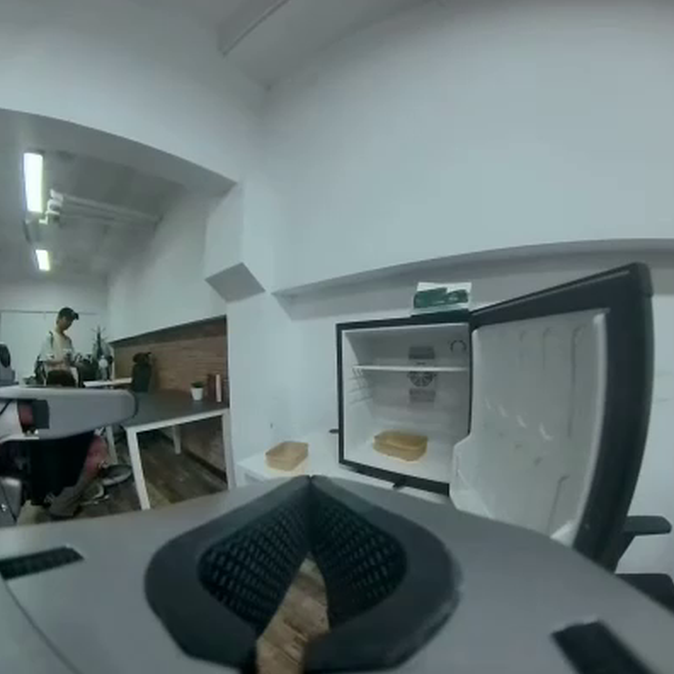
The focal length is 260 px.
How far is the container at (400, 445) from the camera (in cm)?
84.6
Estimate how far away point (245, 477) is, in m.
0.896
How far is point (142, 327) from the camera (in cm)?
303.4
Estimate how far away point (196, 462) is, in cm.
244.5
